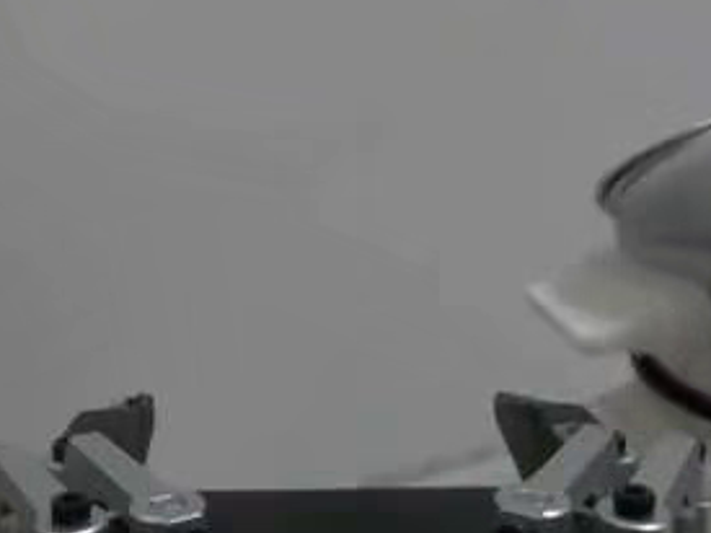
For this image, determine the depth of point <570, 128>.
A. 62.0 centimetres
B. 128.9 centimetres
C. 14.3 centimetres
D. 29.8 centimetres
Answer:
A. 62.0 centimetres
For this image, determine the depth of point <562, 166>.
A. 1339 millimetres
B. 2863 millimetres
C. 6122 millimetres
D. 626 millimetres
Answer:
D. 626 millimetres
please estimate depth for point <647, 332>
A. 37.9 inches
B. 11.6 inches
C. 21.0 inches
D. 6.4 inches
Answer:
B. 11.6 inches
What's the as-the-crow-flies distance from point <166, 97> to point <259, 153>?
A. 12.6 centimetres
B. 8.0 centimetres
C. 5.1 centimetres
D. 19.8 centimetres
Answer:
B. 8.0 centimetres
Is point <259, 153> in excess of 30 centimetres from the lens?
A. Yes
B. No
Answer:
A. Yes
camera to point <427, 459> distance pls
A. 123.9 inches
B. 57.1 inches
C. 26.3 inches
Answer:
C. 26.3 inches
